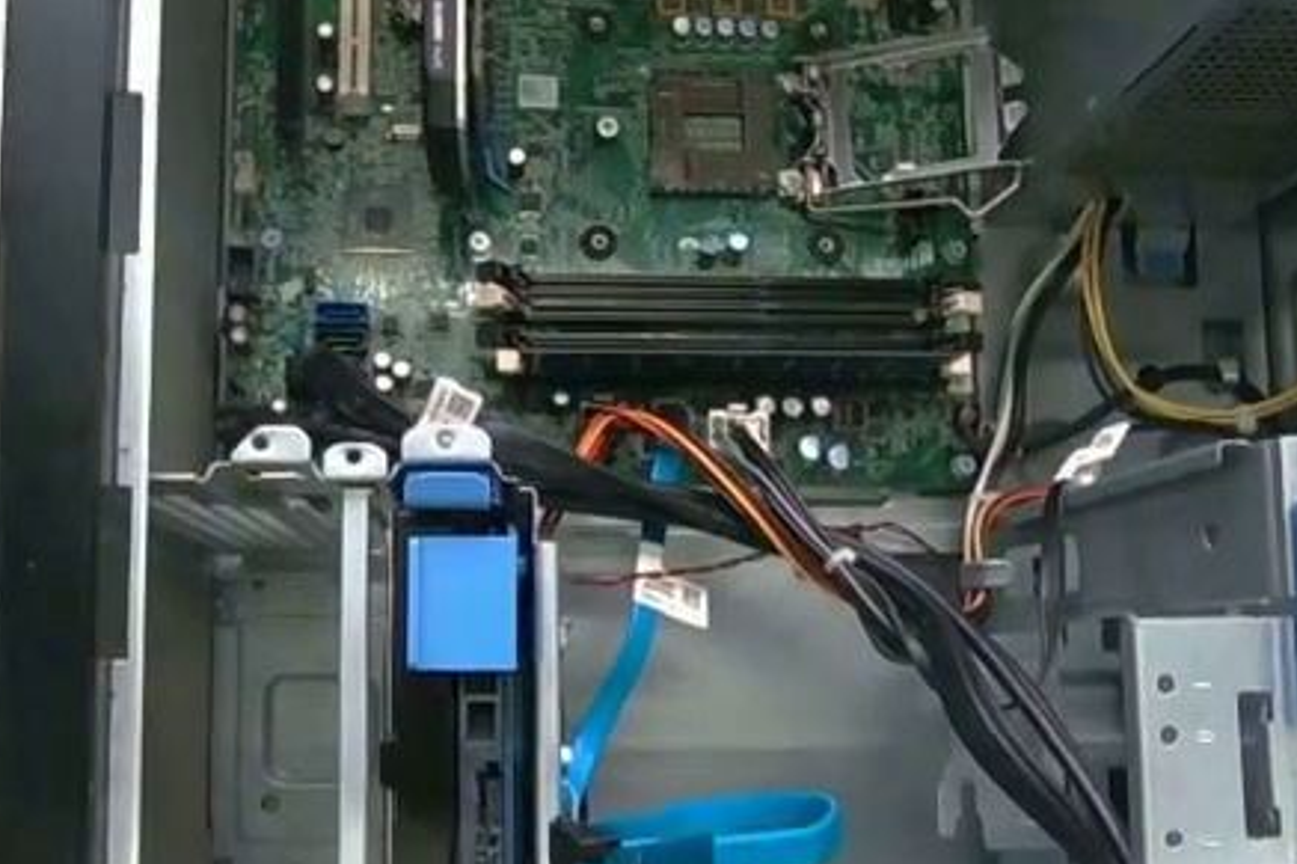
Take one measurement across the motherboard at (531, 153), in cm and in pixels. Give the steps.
True size ≈ 24.1 cm
Endpoints: (230, 145), (989, 166)
Size in pixels = √((989 - 230)² + (166 - 145)²) = 759 px
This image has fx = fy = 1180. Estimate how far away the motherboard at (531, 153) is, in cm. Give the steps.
Distance from the camera = focal length × true size / size in pixels = 1180 × 24.1 / 759 = 37.5 cm
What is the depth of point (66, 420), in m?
0.212
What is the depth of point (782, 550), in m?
0.324
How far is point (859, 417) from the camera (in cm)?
37.6
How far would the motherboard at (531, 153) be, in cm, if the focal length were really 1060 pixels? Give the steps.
Distance from the camera = focal length × true size / size in pixels = 1060 × 24.1 / 759 = 33.7 cm
